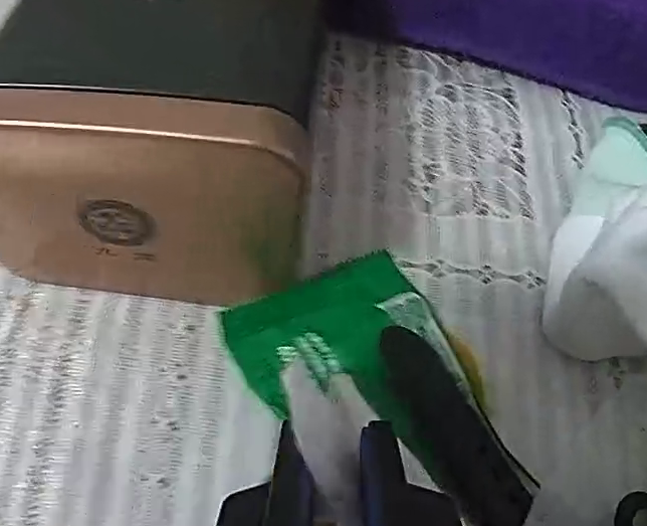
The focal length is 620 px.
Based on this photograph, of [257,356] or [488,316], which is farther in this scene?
[488,316]

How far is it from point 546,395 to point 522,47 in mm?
130

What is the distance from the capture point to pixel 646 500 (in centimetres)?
13.6

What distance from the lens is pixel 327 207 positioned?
0.18 meters

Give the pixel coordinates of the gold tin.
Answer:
(144, 108)

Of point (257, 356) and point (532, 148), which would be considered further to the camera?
point (532, 148)

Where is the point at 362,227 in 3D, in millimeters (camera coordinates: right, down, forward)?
(11, -10, 179)

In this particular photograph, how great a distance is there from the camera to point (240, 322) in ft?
0.48

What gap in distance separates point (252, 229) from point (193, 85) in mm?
33

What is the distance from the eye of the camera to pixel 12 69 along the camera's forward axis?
113mm

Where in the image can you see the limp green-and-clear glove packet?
(345,359)

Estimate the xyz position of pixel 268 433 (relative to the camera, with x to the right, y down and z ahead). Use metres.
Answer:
(-0.013, 0.041, 0.144)

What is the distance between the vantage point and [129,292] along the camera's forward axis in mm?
155

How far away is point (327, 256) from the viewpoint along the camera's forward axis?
0.564ft

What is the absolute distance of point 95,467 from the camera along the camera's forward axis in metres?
0.13

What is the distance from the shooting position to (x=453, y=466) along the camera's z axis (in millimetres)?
131

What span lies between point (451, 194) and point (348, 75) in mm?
59

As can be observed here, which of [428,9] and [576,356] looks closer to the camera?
[576,356]

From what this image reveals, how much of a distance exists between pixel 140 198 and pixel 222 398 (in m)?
0.05
